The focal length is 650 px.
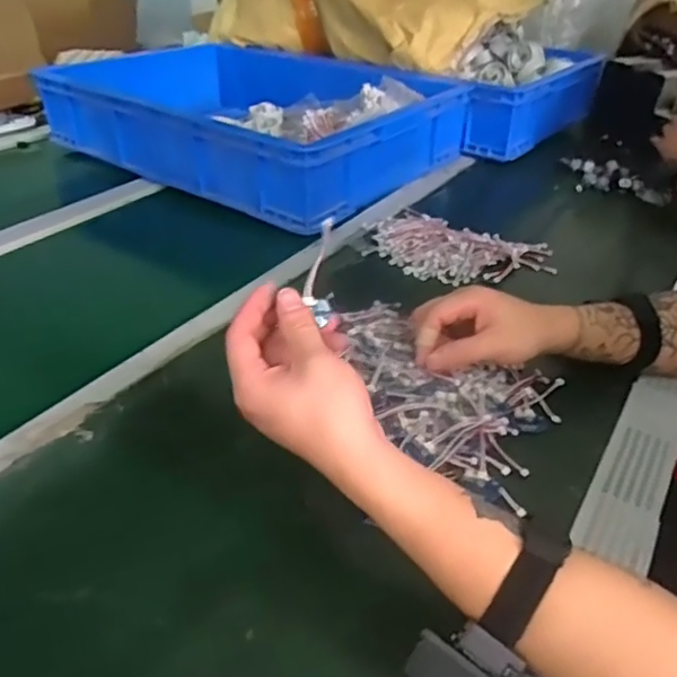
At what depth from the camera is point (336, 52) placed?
119.0 centimetres

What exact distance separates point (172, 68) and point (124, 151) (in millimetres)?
312

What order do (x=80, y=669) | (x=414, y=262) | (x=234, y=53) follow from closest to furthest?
(x=80, y=669) < (x=414, y=262) < (x=234, y=53)

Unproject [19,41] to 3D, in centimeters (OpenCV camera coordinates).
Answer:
(-107.3, -100.0, 219.9)

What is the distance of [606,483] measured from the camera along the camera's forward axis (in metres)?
0.505

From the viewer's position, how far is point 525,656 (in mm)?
340

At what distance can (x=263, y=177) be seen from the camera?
839 mm

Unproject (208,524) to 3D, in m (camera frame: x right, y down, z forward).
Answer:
(-0.091, 0.130, 0.458)

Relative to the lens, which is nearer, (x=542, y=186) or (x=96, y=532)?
(x=96, y=532)

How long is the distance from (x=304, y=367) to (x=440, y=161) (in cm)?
74.0

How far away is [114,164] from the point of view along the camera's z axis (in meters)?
1.027

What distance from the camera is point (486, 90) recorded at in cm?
103.4

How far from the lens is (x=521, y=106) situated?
1.058 metres

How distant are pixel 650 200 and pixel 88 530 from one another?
959 mm

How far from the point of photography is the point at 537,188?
1079mm

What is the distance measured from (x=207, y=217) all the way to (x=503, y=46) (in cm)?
71.5

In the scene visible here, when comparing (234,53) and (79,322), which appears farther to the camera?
(234,53)

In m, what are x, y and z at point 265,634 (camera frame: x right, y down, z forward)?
(-0.045, 0.184, 0.407)

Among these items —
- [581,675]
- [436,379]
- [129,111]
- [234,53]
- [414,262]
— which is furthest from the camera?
[234,53]

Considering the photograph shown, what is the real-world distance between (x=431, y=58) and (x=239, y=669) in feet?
3.263

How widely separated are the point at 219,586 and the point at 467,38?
38.79 inches

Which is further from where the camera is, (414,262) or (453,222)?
(453,222)

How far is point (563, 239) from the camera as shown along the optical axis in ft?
3.436
